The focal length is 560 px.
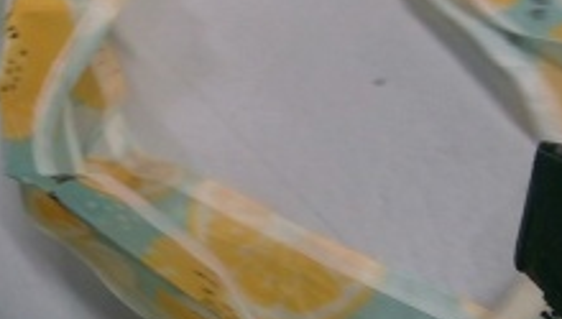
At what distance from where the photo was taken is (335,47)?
183mm

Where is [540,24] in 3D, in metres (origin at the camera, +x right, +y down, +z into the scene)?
(0.079, -0.042, 0.185)

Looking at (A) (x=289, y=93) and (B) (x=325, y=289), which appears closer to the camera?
(B) (x=325, y=289)

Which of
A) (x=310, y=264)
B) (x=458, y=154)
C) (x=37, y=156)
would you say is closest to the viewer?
(x=37, y=156)

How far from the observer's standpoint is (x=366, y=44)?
18.3 centimetres

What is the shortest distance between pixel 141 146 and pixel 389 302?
81 mm

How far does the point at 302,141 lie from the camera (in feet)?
0.553

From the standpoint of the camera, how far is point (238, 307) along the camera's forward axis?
0.129 m

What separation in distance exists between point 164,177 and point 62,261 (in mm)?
37

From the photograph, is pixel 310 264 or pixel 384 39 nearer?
pixel 310 264

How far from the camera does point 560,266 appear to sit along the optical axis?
9.2 centimetres

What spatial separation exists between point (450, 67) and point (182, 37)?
0.085 meters

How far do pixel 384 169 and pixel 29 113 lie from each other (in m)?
0.099

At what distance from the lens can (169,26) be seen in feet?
0.601

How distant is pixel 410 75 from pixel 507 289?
6.6 cm

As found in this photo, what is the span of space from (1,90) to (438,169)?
0.119 metres

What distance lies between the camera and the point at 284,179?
0.163 metres

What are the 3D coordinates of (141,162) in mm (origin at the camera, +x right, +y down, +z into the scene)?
(-41, 1, 160)

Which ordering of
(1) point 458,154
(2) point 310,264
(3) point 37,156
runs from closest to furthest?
(3) point 37,156, (2) point 310,264, (1) point 458,154

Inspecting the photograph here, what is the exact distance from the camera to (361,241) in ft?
0.513

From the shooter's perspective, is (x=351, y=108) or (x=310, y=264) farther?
(x=351, y=108)

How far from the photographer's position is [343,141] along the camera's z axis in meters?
0.169

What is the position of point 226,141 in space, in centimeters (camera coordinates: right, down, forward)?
(-1.7, -0.5, 16.7)
